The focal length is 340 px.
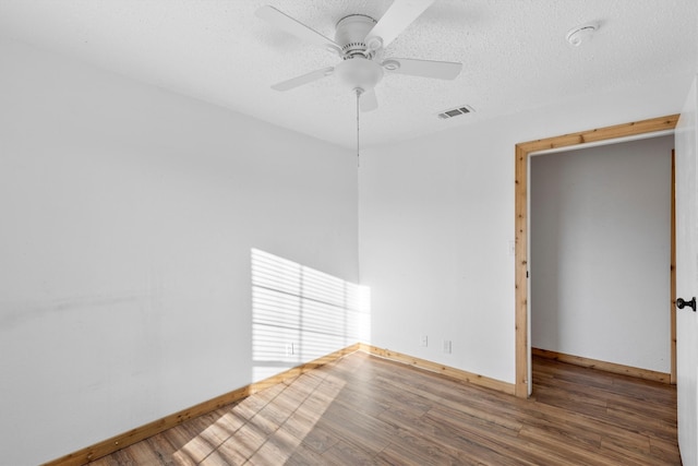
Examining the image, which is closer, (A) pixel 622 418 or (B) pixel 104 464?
(B) pixel 104 464

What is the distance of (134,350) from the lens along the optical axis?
2254 millimetres

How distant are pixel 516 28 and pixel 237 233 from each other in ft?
7.73

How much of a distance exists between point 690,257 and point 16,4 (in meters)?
3.45

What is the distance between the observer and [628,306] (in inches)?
132

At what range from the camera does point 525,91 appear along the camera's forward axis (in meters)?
2.47

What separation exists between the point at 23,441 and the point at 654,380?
15.8ft

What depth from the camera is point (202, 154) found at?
263 centimetres

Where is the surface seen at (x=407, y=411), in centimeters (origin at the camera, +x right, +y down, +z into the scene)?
(45, 138, 262)

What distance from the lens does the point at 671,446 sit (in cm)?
214

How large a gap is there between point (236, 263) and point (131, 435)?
1.33m

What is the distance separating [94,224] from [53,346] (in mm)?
732

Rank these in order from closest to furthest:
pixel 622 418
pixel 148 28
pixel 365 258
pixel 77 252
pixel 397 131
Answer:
pixel 148 28 → pixel 77 252 → pixel 622 418 → pixel 397 131 → pixel 365 258

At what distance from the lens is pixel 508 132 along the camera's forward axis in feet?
9.71

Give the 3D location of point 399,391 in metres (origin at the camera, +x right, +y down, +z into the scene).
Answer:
(0.45, 1.39, 2.98)

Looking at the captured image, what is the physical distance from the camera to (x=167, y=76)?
2252 mm

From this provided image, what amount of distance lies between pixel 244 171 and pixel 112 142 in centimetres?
96

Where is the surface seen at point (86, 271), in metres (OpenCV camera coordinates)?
(-1.60, 0.23, 2.07)

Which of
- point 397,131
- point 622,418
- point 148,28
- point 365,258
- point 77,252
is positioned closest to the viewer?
point 148,28

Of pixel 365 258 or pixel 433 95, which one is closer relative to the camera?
pixel 433 95

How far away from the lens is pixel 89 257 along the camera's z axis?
2080mm

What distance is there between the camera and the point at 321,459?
2.08m

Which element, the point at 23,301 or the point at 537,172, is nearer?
the point at 23,301
